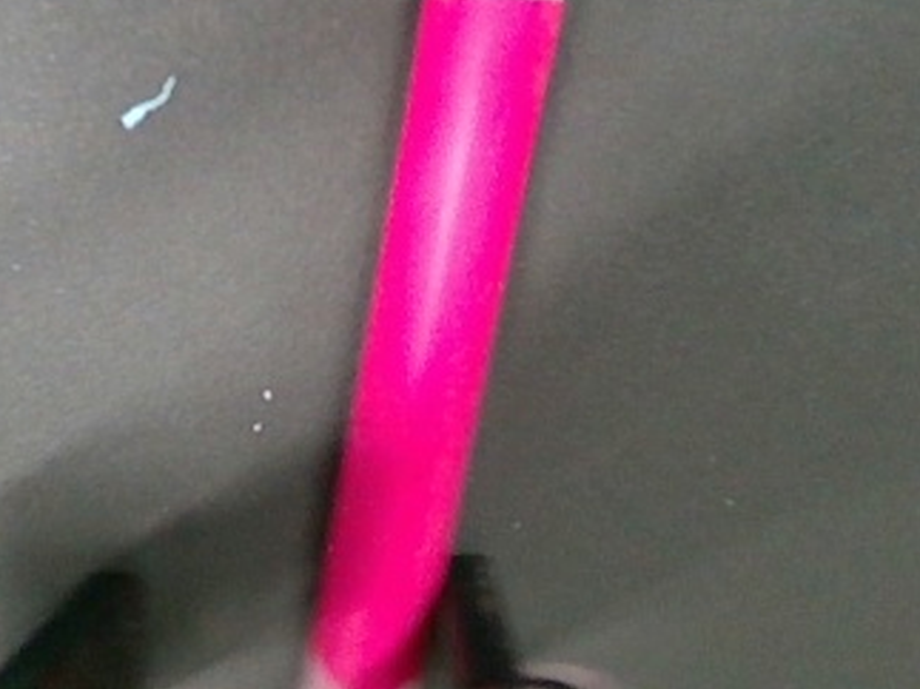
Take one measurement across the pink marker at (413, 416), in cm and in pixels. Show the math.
True size ≈ 1.6 cm
Opposite edges: (353, 405), (476, 428)
Size in pixels = √((476 - 353)² + (428 - 405)²) = 125 px
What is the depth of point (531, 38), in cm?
12.7
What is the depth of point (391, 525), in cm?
14.1
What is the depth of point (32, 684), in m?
0.124
